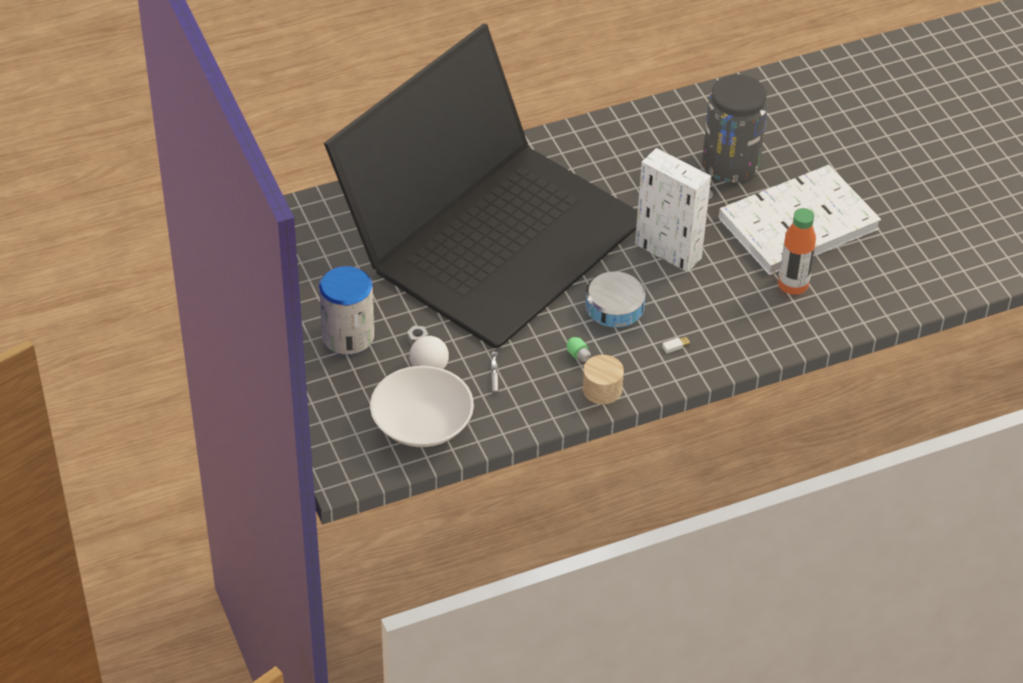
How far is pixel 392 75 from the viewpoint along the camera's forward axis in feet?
16.483

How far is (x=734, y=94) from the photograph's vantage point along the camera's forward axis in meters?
3.393

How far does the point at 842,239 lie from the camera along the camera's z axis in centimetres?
339.2

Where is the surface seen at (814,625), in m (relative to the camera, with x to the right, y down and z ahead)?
(0.422, 0.395, 3.192)

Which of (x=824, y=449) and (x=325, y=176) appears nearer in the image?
(x=824, y=449)

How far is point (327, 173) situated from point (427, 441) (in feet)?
5.846

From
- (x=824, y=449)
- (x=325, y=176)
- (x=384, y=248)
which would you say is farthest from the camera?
(x=325, y=176)

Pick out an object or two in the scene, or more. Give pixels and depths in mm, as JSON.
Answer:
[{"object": "cylinder", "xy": [603, 379], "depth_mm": 3153}, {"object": "box", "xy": [672, 209], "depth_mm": 3287}]

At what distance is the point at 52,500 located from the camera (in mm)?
3490

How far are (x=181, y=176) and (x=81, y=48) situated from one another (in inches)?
79.31

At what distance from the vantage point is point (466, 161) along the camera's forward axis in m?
3.422

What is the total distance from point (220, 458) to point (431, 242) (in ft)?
1.668

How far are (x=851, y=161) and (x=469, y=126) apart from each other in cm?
59.7

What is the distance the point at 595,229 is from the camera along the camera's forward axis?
11.131ft

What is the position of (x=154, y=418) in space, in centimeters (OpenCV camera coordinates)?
(-67.8, 14.7, 434.9)

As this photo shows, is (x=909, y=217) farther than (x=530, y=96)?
No

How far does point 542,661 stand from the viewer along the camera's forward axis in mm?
2977

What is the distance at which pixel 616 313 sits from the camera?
3250 mm
